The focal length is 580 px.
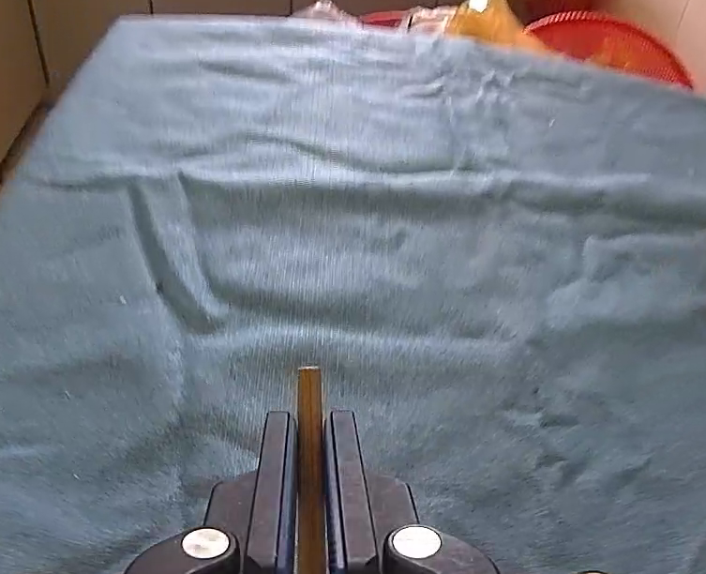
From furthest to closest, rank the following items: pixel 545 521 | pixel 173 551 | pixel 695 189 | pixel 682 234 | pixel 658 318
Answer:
pixel 695 189 > pixel 682 234 > pixel 658 318 > pixel 545 521 > pixel 173 551

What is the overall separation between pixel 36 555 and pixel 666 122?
0.552m

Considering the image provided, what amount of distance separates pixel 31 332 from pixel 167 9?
1347 millimetres

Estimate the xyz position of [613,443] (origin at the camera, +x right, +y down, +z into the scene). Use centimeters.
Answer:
(12.8, 7.6, 25.4)

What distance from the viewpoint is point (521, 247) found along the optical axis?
0.327 m

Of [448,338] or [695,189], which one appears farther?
[695,189]

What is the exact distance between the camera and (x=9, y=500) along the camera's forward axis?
19.8 centimetres

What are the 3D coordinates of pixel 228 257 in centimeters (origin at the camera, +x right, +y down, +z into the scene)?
(-6.5, -1.5, 29.5)

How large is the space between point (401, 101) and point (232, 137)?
129mm

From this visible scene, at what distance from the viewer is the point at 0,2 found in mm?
1109

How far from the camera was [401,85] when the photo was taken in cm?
42.0

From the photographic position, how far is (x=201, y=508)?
21.4 cm

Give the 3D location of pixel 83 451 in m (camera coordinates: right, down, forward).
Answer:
(-0.113, 0.071, 0.219)

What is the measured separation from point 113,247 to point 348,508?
9.75 inches

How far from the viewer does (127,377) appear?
0.802 ft

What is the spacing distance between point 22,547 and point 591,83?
536 millimetres

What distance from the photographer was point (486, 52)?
47.2 cm

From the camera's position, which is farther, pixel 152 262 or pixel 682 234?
pixel 682 234

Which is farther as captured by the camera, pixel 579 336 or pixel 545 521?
pixel 579 336

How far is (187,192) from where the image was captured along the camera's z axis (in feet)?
1.048

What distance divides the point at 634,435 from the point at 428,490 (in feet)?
0.370

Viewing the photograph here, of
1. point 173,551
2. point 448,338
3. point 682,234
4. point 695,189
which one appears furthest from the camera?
point 695,189

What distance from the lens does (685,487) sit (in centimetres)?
24.2
